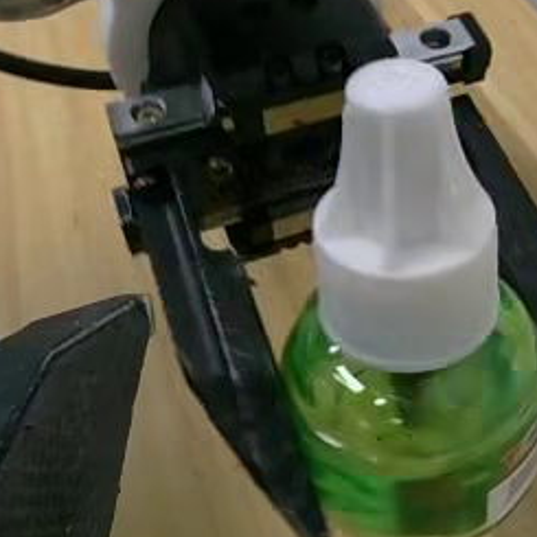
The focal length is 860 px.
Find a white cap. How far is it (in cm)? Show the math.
Pixel: (404, 224)
Endpoints: (315, 218), (495, 212)
Apparent size = √((495 - 315)² + (218 - 212)²) = 180 px
True size ≈ 2.3 cm
Depth = focal length × true size / apparent size = 860 × 2.3 / 180 = 11.0 cm
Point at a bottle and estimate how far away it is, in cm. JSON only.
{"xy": [413, 362], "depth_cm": 11.4}
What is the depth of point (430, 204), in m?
0.10
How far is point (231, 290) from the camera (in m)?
0.14
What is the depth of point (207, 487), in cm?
27.8
